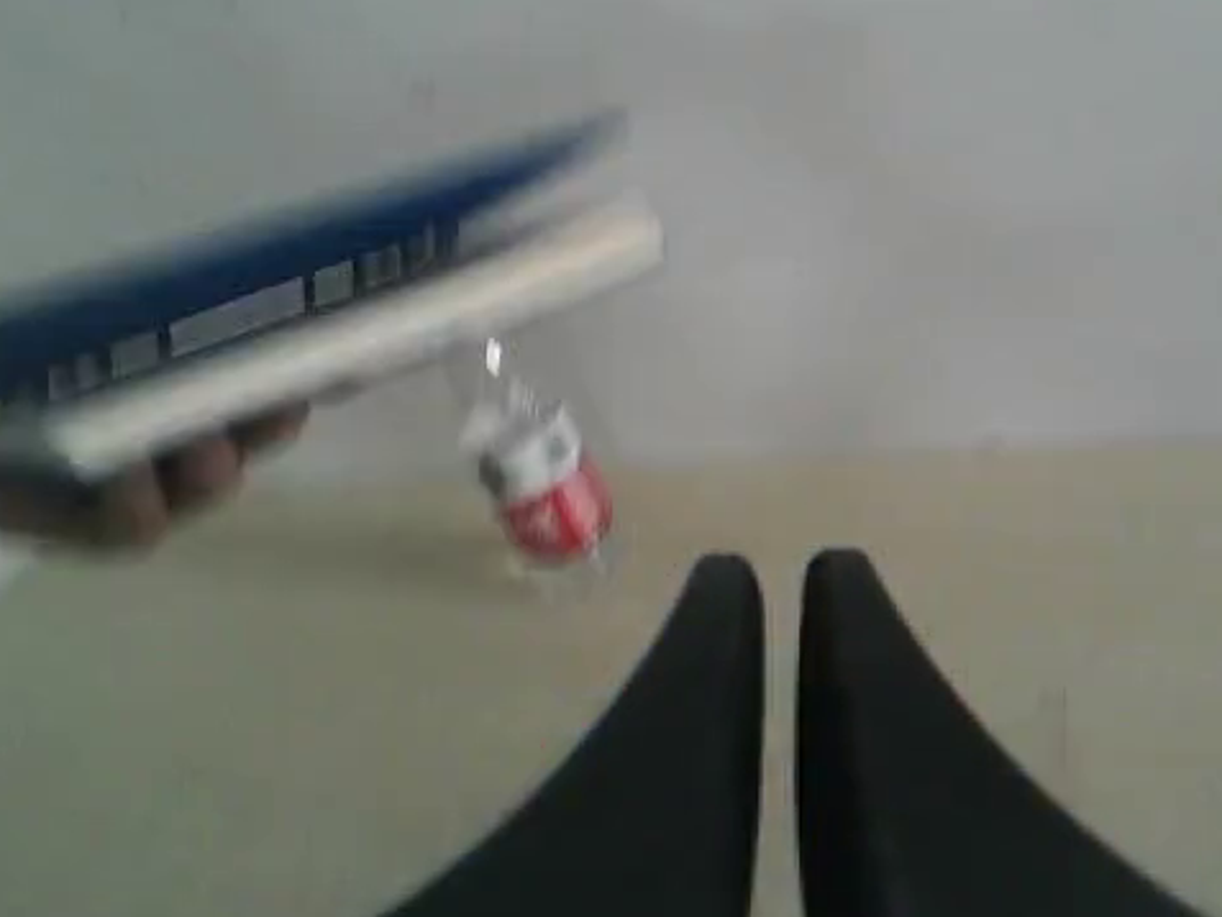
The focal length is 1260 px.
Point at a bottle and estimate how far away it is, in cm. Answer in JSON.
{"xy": [539, 475], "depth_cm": 74.6}
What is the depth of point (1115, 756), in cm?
56.9
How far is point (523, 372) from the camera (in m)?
0.883
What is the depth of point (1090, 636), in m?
0.640
